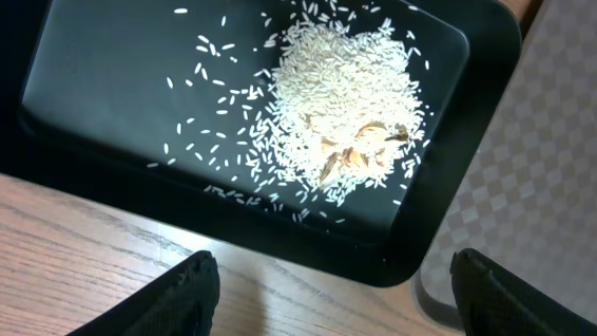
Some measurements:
Q: How big is the sideways gap from the hand to the black tray at x=88, y=130, and which way? Answer in centimeters.
A: 14.8 to the left
Q: Going 5 centimetres along the direction the fingers point: short of the black tray at x=88, y=130 still?
A: yep
